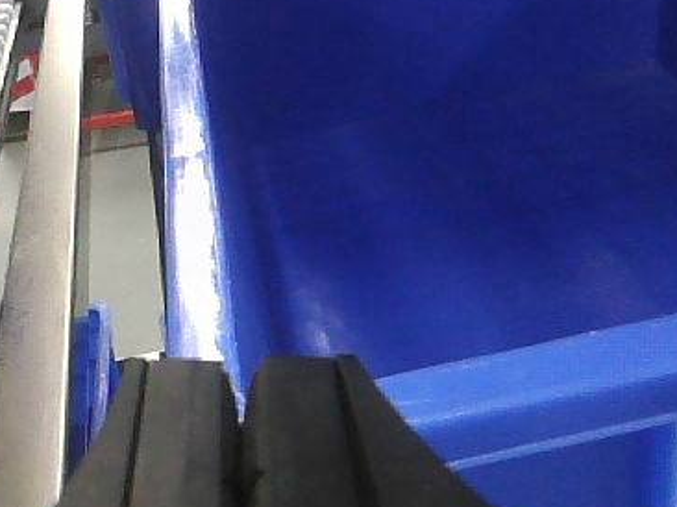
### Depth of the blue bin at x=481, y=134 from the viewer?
About 62.3 cm.

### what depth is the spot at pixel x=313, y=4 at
About 60.7 cm.

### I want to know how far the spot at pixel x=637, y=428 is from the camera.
About 21.2 cm.

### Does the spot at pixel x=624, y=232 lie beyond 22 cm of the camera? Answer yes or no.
Yes.

